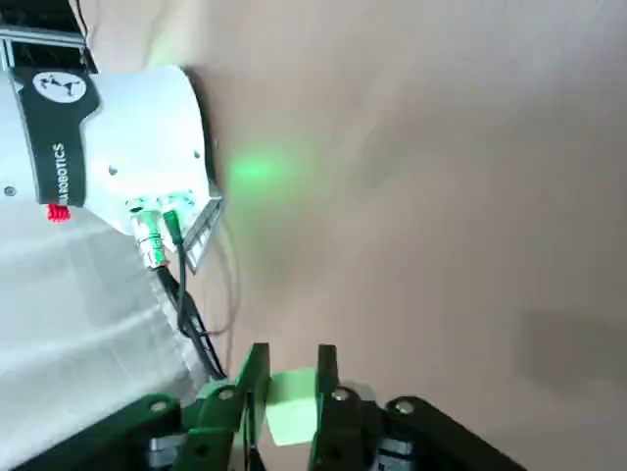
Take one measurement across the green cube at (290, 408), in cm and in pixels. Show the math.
True span ≈ 3.1 cm
Endpoints: (289, 370), (291, 445)
Span in pixels = √((291 − 289)² + (445 − 370)²) = 75 px
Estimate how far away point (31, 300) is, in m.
0.69
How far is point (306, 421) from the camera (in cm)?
14.1
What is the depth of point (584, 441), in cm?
16.3
